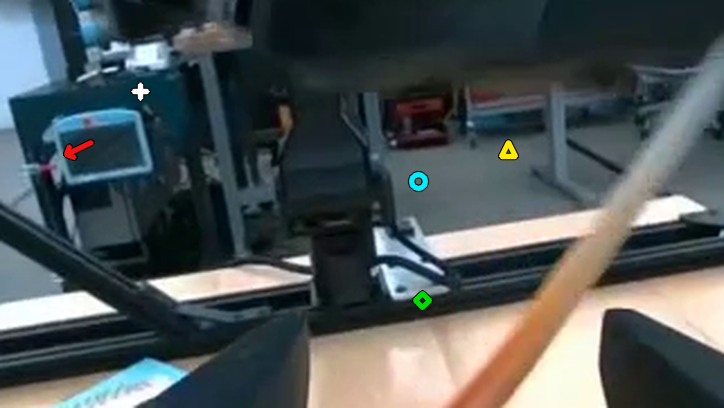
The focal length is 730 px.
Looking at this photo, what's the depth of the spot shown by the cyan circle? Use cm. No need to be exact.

367

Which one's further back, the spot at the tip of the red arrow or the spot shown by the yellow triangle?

spot shown by the yellow triangle

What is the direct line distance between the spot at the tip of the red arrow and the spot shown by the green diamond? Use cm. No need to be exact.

217

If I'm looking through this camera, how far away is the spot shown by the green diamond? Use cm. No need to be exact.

60

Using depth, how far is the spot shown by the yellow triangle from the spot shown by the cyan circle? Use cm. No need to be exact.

64

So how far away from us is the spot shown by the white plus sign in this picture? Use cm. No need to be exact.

257

